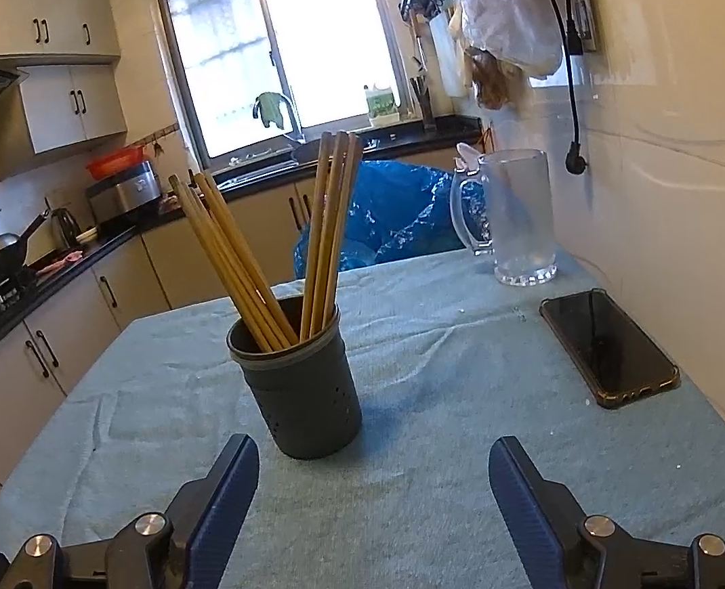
depth of the holder seen at [299, 384]: 26.4 centimeters.
the point at [463, 567] distance from viewpoint: 18.7 centimeters.
closer to camera (the point at [183, 469] vs the point at [162, 205]): The point at [183, 469].
greater camera distance (the point at [196, 76], the point at [477, 146]): The point at [196, 76].
viewer distance to the point at [700, 219]: 33.7 centimeters.
range to the point at [303, 71]: 186.3 centimeters.
